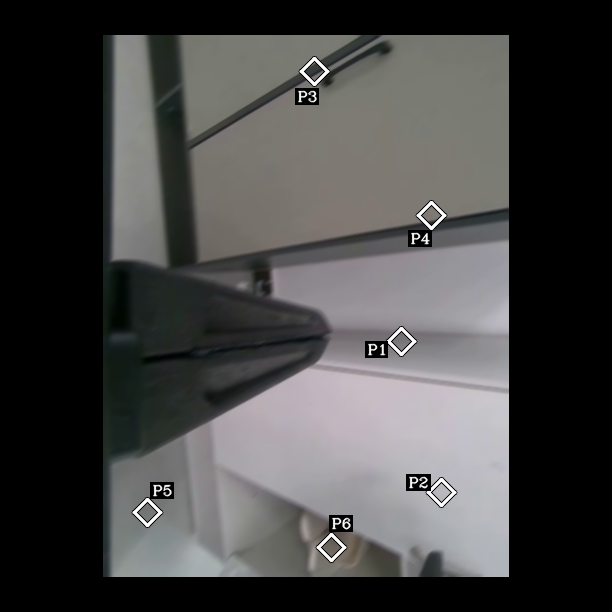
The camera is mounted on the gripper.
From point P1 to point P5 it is 69.4 centimeters.
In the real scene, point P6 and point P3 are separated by 83.7 centimeters, point to point.
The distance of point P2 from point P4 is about 32.9 centimeters.
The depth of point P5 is 83.2 centimeters.
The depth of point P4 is 42.6 centimeters.
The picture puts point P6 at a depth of 72.7 centimeters.
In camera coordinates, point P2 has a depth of 44.1 centimeters.
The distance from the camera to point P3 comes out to 51.7 centimeters.
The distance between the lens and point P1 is 65.7 centimeters.
